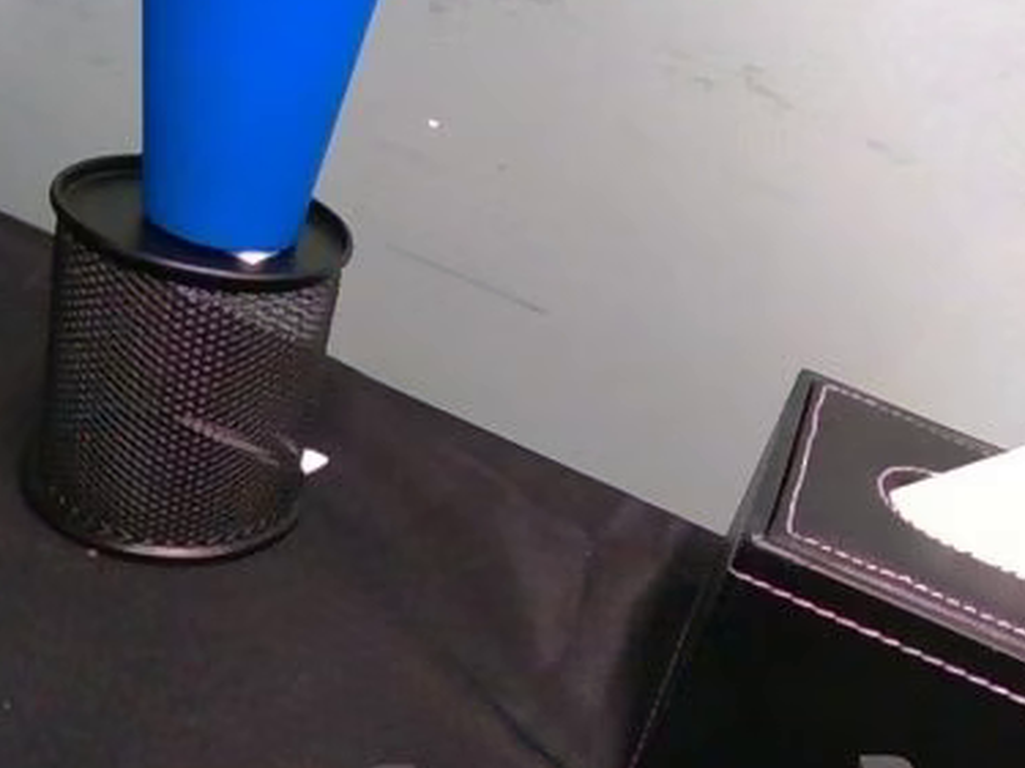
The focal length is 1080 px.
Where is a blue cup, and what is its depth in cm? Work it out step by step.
Pixel: (261, 4)
Endpoints: (146, 52), (338, 116)
Size in pixels = √((338 - 146)² + (116 - 52)²) = 202 px
Real size ≈ 5.0 cm
Depth = focal length · real size / size in pixels = 1080 · 5.0 / 202 = 26.7 cm
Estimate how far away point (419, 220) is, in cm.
72.4
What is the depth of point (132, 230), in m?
0.288
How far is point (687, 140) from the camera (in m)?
0.644
